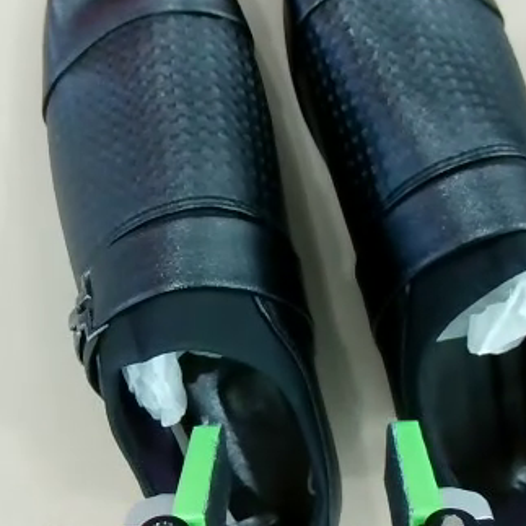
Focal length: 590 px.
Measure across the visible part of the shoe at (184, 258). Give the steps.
True size ~ 6.6 cm
Endpoints: (77, 280), (288, 238)
Apparent size = sqrt((288 - 77)**2 + (280 - 238)**2) = 215 px
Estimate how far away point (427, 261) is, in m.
0.160
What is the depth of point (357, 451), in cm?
27.6
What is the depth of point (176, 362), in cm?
18.8
